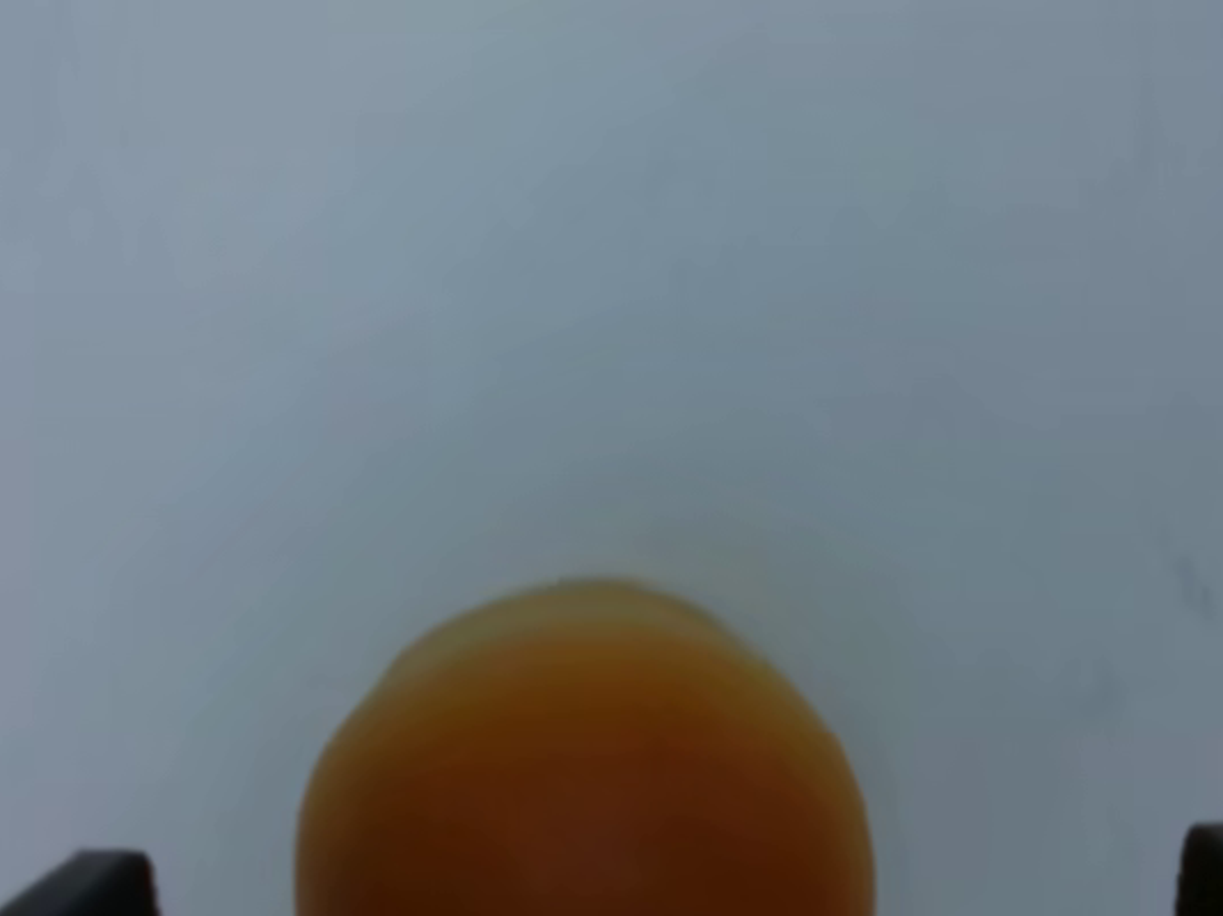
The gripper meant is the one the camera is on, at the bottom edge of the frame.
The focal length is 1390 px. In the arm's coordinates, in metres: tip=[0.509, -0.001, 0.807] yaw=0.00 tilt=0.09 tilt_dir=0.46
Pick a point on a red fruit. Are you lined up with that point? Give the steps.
Red fruit: at (587, 836)
Going straight down, the gripper lands at: (638, 825)
Error right in the image ≈ -0.005 m
Error up in the image ≈ -0.001 m
Image right, in the arm's axes = (cos(yaw), sin(yaw)) = (cos(0.00), sin(0.00)) = (1.000, 0.000)
Image up, in the arm's axes = (-sin(yaw), cos(yaw)) = (0.000, 1.000)
Move = error right × image right + error up × image up = -0.005 × (1.000, 0.000) + (-0.001) × (0.000, 1.000) = (-0.005, -0.001) m
New position = tip + move = (0.509, -0.001) + (-0.005, -0.001) = (0.504, -0.002) m
Distance to move = √((-0.005)² + (-0.001)²) = 0.005 m
Lined up (within 0.02 m)? 0.005 < 0.02, so yes
